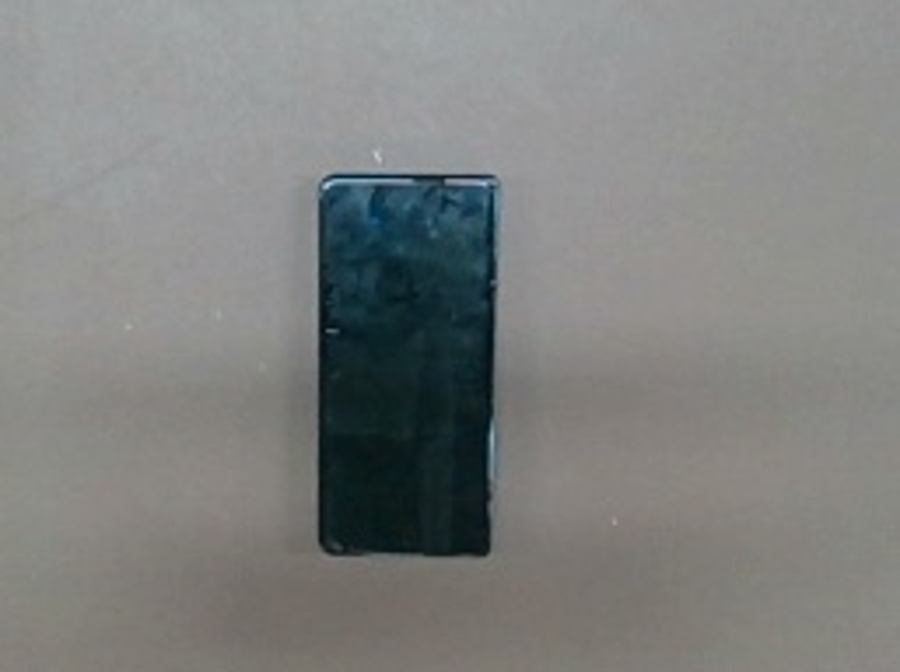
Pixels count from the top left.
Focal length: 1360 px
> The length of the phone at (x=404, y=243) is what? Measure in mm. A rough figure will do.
155 millimeters
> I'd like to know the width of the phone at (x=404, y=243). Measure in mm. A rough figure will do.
70 millimeters
